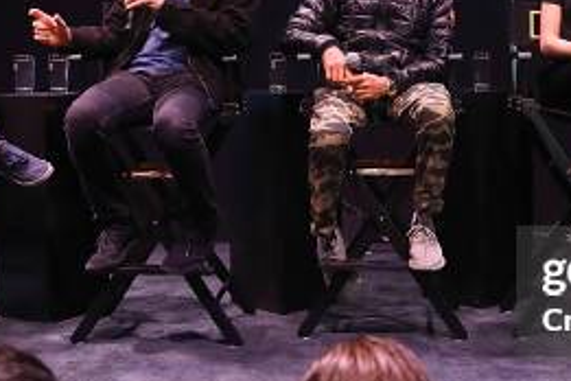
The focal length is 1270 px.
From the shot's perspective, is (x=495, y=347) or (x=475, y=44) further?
(x=475, y=44)

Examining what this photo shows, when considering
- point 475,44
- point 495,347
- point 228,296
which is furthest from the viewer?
point 475,44

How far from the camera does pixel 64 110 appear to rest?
181 inches

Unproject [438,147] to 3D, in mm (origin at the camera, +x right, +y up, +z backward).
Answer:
(508, 141, -4180)

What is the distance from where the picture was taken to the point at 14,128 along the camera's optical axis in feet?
14.9

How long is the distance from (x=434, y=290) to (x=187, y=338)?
0.83m

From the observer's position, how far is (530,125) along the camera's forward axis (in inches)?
176

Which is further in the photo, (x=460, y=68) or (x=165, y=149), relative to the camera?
(x=460, y=68)

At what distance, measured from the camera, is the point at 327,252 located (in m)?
4.20

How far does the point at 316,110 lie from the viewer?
4293 mm

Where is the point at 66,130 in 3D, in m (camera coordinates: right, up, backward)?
(-0.72, 0.20, -4.25)

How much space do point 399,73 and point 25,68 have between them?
143cm

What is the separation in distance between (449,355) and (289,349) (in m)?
0.52

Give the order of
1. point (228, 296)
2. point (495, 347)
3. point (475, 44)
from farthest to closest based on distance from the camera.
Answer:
point (475, 44) → point (228, 296) → point (495, 347)

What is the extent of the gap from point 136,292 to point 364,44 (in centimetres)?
140

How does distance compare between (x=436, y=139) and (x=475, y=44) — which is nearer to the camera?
(x=436, y=139)

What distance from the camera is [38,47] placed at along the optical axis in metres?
6.38

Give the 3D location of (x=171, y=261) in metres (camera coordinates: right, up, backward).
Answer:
(-0.37, -0.23, -4.19)

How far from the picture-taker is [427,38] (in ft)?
14.7

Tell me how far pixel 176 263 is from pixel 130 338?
31 centimetres

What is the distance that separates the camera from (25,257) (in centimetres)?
459

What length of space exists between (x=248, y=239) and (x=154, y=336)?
62cm

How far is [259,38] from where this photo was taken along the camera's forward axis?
6.29 meters
